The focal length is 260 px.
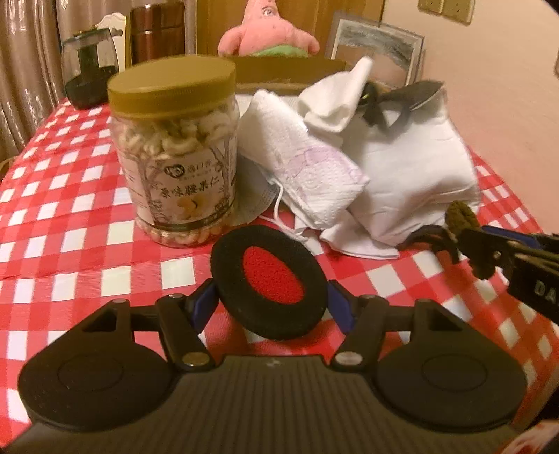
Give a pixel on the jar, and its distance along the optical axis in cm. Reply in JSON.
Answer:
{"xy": [174, 153], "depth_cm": 15.0}

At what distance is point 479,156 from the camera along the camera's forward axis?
38.1 centimetres

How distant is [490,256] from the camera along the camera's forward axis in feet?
0.404

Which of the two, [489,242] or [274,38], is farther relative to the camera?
[274,38]

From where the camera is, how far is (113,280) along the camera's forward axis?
180mm

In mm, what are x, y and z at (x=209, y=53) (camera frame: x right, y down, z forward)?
(-152, -406, 524)

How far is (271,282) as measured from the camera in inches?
5.86

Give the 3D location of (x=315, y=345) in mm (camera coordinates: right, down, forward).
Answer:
(29, 85, 162)

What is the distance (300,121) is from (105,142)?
0.986 feet

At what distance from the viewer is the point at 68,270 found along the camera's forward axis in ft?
0.580

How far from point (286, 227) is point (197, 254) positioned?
79 mm

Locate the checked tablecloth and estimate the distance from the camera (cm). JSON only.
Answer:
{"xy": [70, 217], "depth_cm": 21.6}

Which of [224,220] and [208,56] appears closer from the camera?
[208,56]

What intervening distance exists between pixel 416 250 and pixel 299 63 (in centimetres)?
42.3

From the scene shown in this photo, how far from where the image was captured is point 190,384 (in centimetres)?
5.0

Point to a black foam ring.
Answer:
(270,281)

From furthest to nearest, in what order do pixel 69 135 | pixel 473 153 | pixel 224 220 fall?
1. pixel 473 153
2. pixel 69 135
3. pixel 224 220

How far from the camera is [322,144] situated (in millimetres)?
175

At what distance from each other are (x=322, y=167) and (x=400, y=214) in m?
0.073

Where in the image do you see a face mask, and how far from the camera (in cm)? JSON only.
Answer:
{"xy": [304, 174], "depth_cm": 18.6}

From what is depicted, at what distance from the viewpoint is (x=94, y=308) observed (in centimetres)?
16.1
